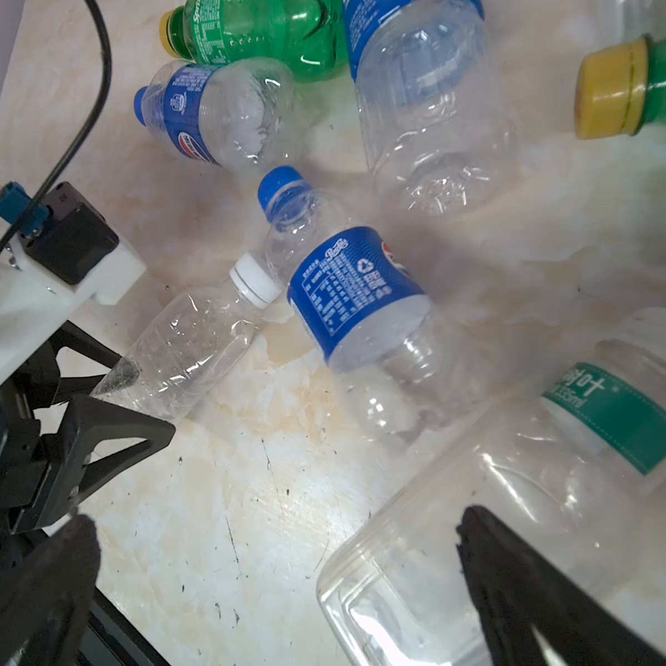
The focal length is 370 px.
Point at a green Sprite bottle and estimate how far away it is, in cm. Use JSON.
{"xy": [213, 31], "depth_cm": 23.7}
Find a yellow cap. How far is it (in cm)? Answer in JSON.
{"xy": [613, 75], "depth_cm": 13.7}
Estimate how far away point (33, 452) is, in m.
0.172
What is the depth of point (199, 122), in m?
0.225
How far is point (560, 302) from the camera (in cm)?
17.0
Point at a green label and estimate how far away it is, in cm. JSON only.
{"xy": [606, 403], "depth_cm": 12.6}
